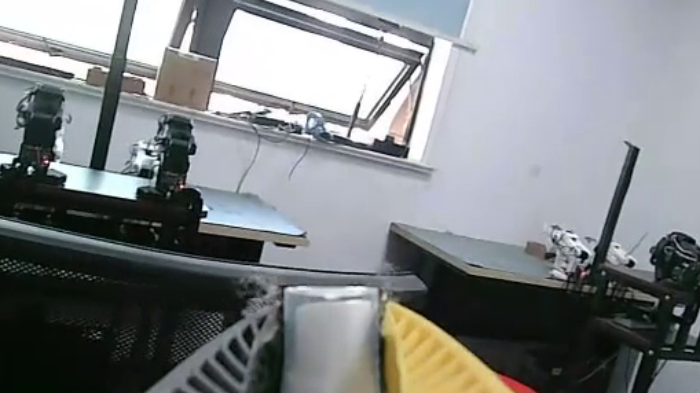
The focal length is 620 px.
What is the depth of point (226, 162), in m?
2.175
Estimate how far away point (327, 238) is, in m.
2.352
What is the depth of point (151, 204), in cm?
115.4
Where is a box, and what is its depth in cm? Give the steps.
Pixel: (187, 74)
Opposite edges: (159, 72), (212, 85)
Size in the image = √((212 − 159)² + (85 − 72)²) = 55 px
Real size ≈ 17.2 cm
Distance = focal length × real size / size in the image = 620 × 17.2 / 55 = 193.9 cm
